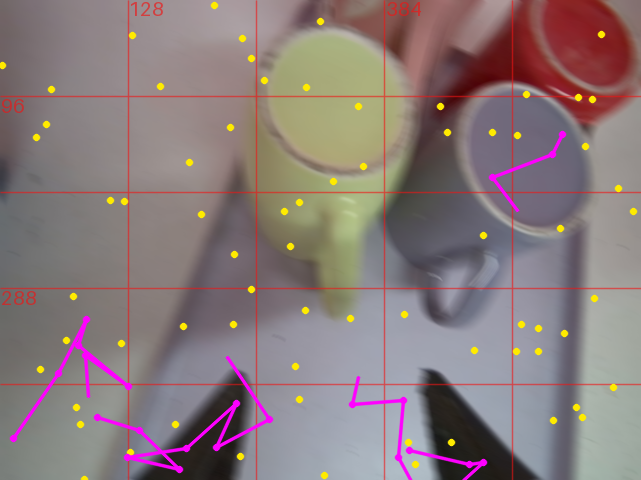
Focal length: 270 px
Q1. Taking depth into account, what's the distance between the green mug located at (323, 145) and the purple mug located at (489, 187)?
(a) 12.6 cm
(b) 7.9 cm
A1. b

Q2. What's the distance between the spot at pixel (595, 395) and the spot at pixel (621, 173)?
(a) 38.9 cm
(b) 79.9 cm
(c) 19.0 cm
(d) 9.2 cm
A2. c

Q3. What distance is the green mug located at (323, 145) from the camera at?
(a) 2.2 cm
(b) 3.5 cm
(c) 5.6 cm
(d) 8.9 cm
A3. d

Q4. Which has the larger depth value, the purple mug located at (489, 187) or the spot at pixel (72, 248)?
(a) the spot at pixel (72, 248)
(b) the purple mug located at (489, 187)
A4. a

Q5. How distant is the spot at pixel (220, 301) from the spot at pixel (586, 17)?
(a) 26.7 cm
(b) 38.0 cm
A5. a

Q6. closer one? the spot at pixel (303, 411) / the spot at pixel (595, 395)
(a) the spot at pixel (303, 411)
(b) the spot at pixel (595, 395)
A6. a

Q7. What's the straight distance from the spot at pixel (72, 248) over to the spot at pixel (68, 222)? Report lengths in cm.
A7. 1.6 cm.

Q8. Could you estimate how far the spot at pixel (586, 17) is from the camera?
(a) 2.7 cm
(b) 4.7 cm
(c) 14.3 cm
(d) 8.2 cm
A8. c

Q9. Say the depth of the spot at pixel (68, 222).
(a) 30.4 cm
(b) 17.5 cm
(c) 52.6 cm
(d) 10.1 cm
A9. b

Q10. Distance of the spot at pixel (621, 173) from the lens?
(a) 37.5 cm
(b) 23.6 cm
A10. b

